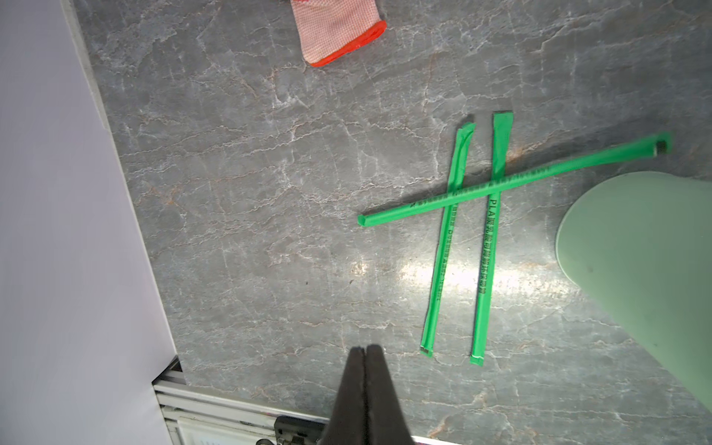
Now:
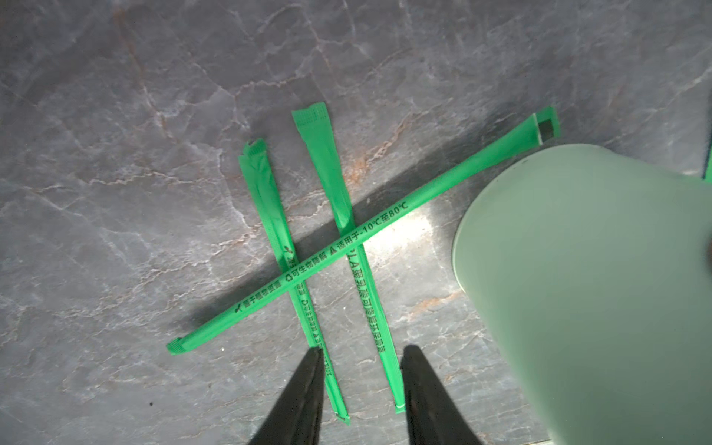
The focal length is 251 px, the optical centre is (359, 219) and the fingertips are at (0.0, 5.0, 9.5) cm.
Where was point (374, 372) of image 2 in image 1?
[466, 316]
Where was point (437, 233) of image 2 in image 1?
[551, 210]
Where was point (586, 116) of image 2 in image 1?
[674, 156]
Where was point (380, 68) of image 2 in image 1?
[549, 101]
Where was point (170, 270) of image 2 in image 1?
[379, 187]
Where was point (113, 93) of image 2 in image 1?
[411, 85]
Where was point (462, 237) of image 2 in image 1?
[570, 216]
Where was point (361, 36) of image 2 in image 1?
[544, 84]
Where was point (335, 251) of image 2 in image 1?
[486, 187]
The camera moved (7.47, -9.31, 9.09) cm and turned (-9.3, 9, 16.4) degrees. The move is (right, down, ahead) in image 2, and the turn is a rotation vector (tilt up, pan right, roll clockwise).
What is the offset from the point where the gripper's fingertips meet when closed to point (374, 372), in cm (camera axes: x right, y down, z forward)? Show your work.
In image 1: (466, 316)
Lens distortion: small
Corrected for the turn = (466, 316) rotated by (9.3, -9, -16.4) degrees = (434, 243)
Shift in y = 243 − 372 = -129 px
Pixels from centre = 243 − 219 = 24 px
Depth = (focal length × move down − pixels from centre × move ahead) / shift = (251 × (-9.31) − 24 × 9.09) / (-129) = (-2336.81 − 218.16) / (-129) = -2554.97 / (-129) = 19.8 cm
Right of the camera ≈ 1.2 cm
Down from the camera ≈ 11.4 cm
From the fingertips = (right, down, depth) − fingertips = (1.2, 11.4, 19.8) − (0.0, 5.0, 9.5) = (1.2, 6.4, 10.3) cm
Between the fingers? no
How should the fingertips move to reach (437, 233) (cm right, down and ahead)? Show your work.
In image 1: (551, 210)
Lens distortion: small
Corrected for the turn = (551, 210) rotated by (9.3, -9, -16.4) degrees = (486, 126)
Shift in y = 126 − 233 = -107 px
Pixels from centre = 126 − 219 = -93 px
Depth = (focal length × move down − pixels from centre × move ahead) / shift = (251 × (-9.31) − (-93) × 9.09) / (-107) = (-2336.81 − (-845.37)) / (-107) = -1491.44 / (-107) = 13.9 cm
Right of the camera = (x − centre x) × depth / focal length = (437 − 359) × 13.9 / 251 = 4.3 cm
Down from the camera = (y − centre y) × depth / focal length = (233 − 219) × 13.9 / 251 = 0.8 cm
From the fingertips = (right, down, depth) − fingertips = (4.3, 0.8, 13.9) − (0.0, 5.0, 9.5) = (4.3, -4.2, 4.4) cm
Between the fingers? no
